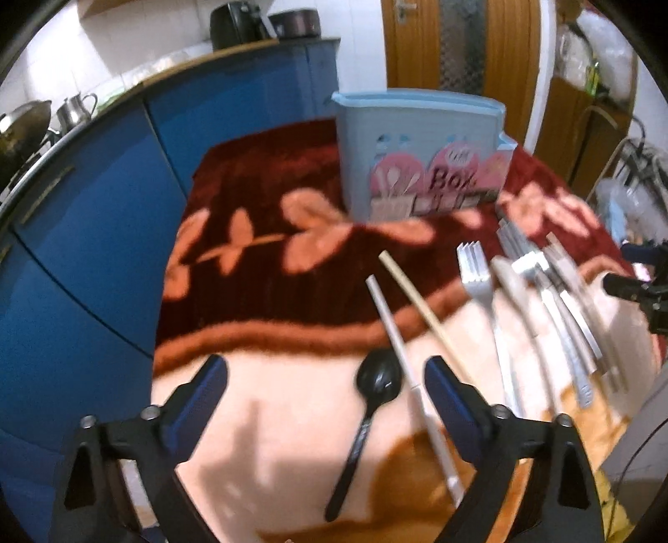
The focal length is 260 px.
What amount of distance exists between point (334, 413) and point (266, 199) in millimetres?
233

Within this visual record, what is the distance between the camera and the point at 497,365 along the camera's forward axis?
5.62 inches

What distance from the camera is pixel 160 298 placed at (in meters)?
0.565

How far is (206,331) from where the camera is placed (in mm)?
184

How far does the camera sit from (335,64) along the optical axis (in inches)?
42.16

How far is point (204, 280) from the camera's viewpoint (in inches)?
8.40

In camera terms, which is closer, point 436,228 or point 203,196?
point 436,228

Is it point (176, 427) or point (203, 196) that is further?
point (203, 196)

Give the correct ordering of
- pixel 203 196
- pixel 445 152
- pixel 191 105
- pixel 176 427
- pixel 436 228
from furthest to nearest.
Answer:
1. pixel 191 105
2. pixel 203 196
3. pixel 436 228
4. pixel 445 152
5. pixel 176 427

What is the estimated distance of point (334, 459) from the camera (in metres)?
0.125

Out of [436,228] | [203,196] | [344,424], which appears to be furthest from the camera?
[203,196]

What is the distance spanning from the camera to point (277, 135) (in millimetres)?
394

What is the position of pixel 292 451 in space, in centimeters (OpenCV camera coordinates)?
(-2.2, 9.9, 13.0)

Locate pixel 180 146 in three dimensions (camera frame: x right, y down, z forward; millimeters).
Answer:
(-368, -346, 496)

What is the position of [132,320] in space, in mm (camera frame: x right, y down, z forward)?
(-470, 82, 486)

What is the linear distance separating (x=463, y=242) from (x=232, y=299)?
20.4 centimetres

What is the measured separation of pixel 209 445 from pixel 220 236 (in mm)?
206

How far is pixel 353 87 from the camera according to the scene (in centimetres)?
120.1

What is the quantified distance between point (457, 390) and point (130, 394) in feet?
2.400

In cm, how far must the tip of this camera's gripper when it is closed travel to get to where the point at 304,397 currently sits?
4.2

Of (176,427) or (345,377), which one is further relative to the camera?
(345,377)

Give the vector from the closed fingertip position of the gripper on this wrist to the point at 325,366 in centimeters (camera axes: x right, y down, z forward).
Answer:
(-0.2, 1.7, 3.0)

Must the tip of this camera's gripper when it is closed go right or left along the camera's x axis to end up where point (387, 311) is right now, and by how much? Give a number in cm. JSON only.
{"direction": "right", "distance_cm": 4.1}

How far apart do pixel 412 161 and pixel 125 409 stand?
0.782 metres

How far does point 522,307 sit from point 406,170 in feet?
0.484

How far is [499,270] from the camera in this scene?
17.7 centimetres

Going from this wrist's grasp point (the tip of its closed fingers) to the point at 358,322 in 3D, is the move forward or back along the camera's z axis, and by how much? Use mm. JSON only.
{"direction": "forward", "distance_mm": 45}
